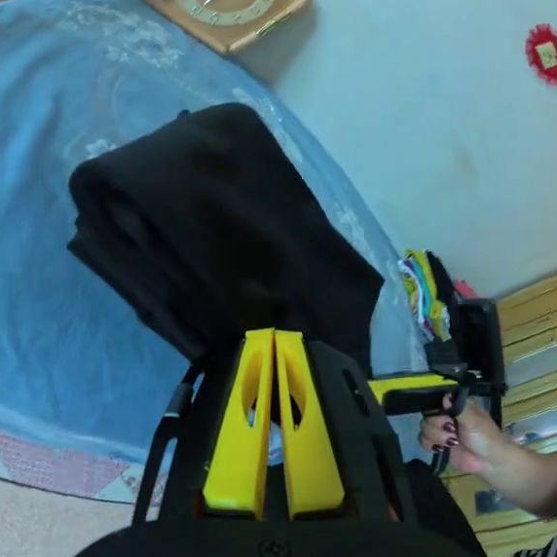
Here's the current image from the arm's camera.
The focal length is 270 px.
Next: the spot at (112, 308) or the spot at (464, 172), which is closer to the camera?
Answer:
The spot at (112, 308)
Is the spot at (455, 177) nearer the camera than the spot at (93, 518) is? Answer yes or no.
Answer:
No
How far into the scene is the spot at (441, 201), counting from the camera? I need it in feet.
Answer:
5.3ft
